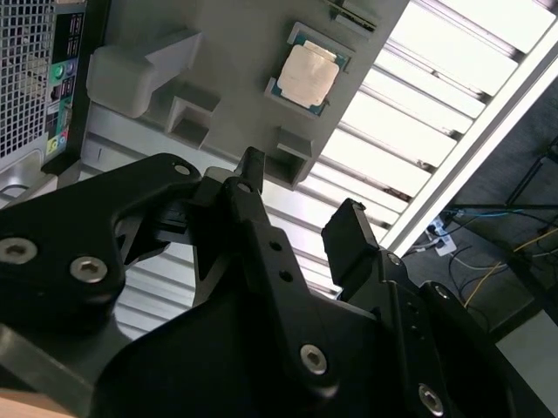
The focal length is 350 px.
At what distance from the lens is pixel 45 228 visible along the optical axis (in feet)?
0.219

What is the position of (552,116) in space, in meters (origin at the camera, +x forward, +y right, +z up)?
(1.120, 0.901, 0.299)

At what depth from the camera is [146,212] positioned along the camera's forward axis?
3.66 inches

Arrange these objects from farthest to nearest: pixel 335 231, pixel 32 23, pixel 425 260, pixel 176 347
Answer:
1. pixel 425 260
2. pixel 32 23
3. pixel 335 231
4. pixel 176 347

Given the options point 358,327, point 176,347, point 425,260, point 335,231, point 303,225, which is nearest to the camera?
point 176,347

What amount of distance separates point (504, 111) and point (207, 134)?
0.278 meters

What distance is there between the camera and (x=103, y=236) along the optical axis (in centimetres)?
7.2

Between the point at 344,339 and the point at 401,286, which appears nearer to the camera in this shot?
the point at 344,339

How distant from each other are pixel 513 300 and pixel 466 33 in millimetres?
1679

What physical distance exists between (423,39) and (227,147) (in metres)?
0.198

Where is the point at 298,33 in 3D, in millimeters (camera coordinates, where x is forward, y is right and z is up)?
(274, 17, 139)

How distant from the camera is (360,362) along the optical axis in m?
0.074

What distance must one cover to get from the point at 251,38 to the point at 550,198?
141.1 centimetres

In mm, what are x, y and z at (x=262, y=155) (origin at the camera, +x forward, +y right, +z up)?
(146, -6, 22)

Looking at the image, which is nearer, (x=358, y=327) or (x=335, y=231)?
(x=358, y=327)

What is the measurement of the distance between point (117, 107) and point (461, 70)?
0.925 feet

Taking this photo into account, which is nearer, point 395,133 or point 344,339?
point 344,339

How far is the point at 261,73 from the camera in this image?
0.302 metres

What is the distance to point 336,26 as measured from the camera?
0.917 ft

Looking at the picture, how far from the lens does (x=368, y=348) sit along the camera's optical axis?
8.0 cm

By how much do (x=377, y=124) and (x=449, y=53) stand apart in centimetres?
8.3

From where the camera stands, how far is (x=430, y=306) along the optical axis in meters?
0.106

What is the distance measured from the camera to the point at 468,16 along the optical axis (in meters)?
0.279
